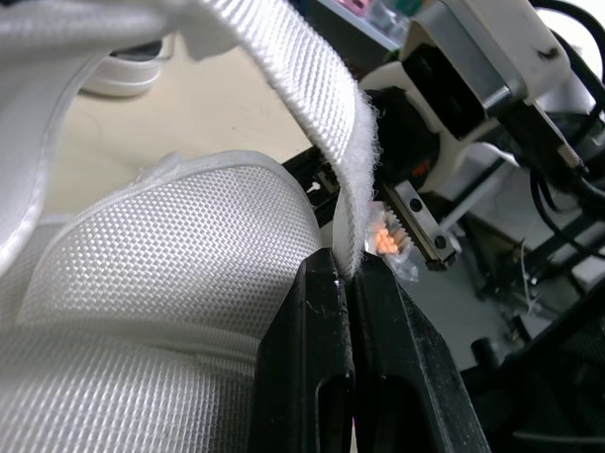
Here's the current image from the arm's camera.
Question: Compare the strap at (311, 72) with the spot at (241, 294): which one is closer to the camera?
Answer: the strap at (311, 72)

Question: Compare the spot at (151, 289) with the spot at (257, 56): which one is closer to the camera?
Answer: the spot at (257, 56)

Question: Compare the spot at (128, 191) with the spot at (297, 60): which one is closer to the camera?
Answer: the spot at (297, 60)

Question: how far away is the spot at (213, 331) from the camera in this shot
(in m)
Answer: around 0.085 m

Question: Is the spot at (98, 356) less than 0.04 m away from where the picture was taken? True or false?
Answer: false

Question: How much is the distance from the strap at (311, 72) to the spot at (128, 191), in m?
Answer: around 0.056 m

